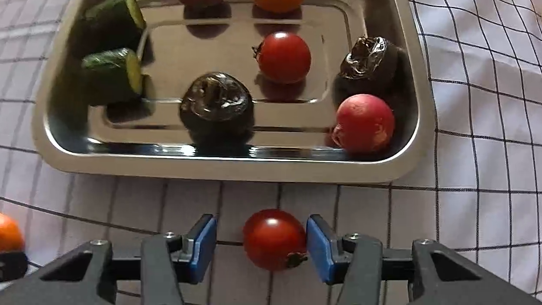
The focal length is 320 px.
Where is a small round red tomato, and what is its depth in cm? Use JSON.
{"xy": [274, 239], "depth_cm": 14.1}
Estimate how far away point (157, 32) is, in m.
0.228
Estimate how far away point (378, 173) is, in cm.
16.1
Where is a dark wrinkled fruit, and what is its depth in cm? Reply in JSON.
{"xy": [217, 108], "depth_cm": 17.9}
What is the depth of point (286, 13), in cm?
23.2
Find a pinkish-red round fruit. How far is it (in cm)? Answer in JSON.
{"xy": [366, 123], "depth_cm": 17.2}
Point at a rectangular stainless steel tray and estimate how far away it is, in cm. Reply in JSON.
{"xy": [422, 128], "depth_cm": 17.0}
